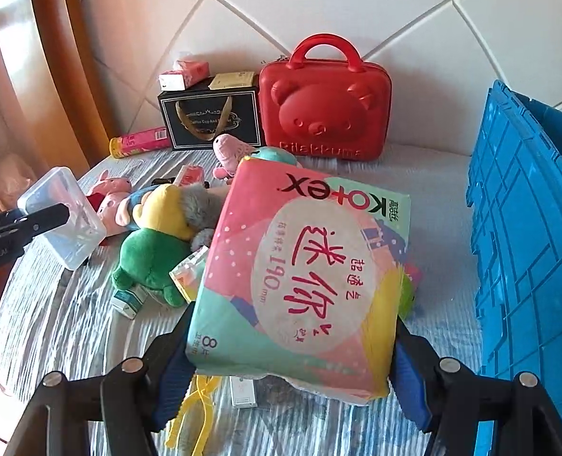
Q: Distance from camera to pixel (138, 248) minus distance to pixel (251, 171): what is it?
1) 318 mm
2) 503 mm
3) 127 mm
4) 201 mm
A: 1
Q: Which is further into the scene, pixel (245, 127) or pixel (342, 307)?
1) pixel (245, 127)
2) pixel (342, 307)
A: 1
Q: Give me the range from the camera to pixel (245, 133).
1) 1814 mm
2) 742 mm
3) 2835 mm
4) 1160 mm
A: 2
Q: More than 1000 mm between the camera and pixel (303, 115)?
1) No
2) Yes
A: 1
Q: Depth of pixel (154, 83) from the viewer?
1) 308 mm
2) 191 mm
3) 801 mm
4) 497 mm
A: 3
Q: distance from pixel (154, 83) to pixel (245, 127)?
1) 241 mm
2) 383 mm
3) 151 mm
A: 2
